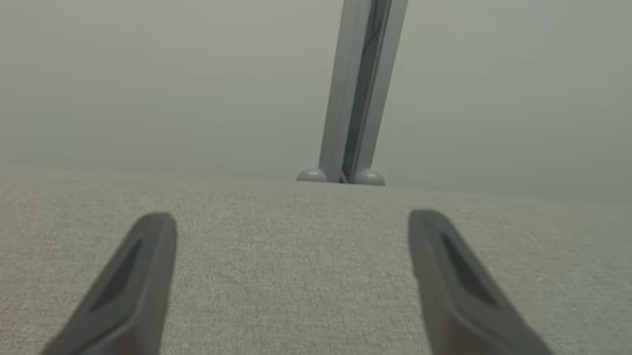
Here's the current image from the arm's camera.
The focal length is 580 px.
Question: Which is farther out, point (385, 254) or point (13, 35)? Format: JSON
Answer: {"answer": "point (13, 35)"}

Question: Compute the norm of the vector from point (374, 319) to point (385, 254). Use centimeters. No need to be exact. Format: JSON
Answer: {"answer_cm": 6}

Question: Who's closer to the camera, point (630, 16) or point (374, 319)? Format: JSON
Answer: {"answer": "point (374, 319)"}

